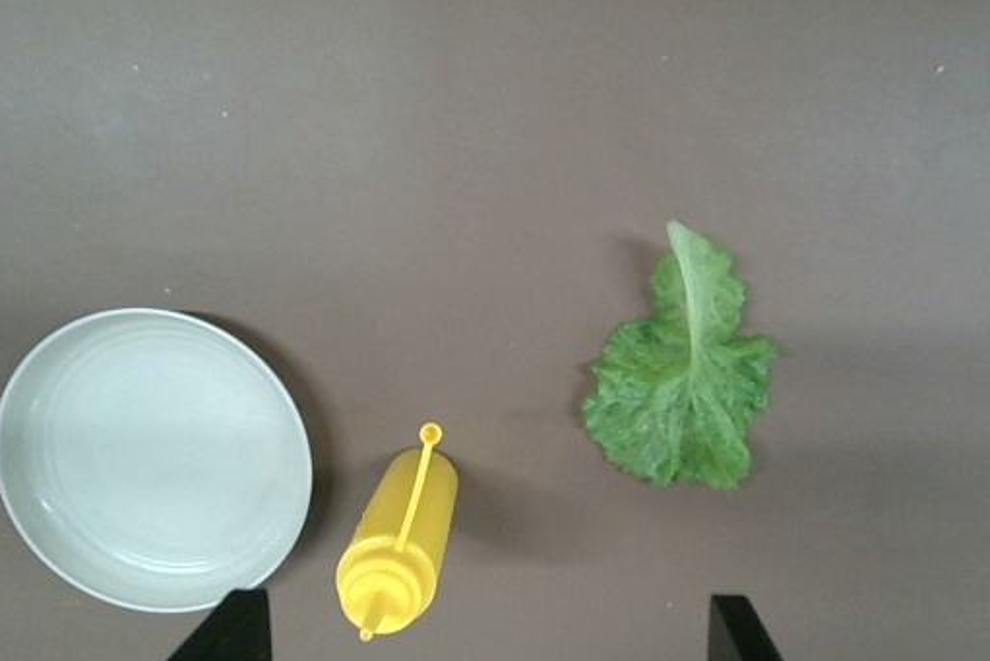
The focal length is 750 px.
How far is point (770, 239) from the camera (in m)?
0.47
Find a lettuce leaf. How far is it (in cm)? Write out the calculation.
Location: (671, 404)
Edge pixels: (639, 476), (743, 284)
Size in pixels = √((743 − 639)² + (476 − 284)²) = 218 px
True size ≈ 13.8 cm
Depth = focal length × true size / size in pixels = 750 × 13.8 / 218 = 47.5 cm
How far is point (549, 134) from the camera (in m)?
0.45
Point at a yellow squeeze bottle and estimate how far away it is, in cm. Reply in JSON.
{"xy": [388, 576], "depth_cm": 34.2}
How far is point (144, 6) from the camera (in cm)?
44.0
